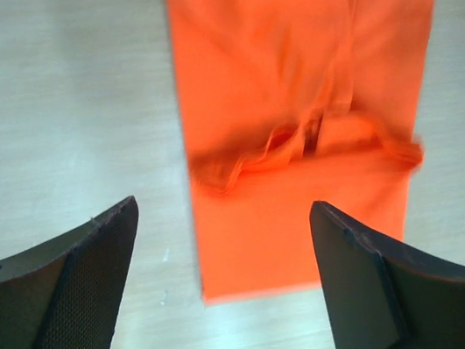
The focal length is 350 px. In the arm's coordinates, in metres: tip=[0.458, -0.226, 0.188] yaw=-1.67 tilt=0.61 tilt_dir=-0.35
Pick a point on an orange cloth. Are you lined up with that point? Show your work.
Orange cloth: at (300, 44)
Going straight down, the gripper lands at: (197, 130)
Error right in the image ≈ 0.087 m
Error up in the image ≈ 0.072 m
Image right, in the arm's axes = (cos(yaw), sin(yaw)) = (cos(-1.67), sin(-1.67)) = (-0.099, -0.995)
Image up, in the arm's axes = (-sin(yaw), cos(yaw)) = (0.995, -0.099)
Move = error right × image right + error up × image up = 0.087 × (-0.099, -0.995) + 0.072 × (0.995, -0.099) = (0.063, -0.094) m
Target = tip + move = (0.458, -0.226) + (0.063, -0.094) = (0.521, -0.320) m
Length of the move = √(0.063² + (-0.094)²) = 0.113 m
Lined up (within 0.02 m)? 0.113 ≥ 0.02, so no
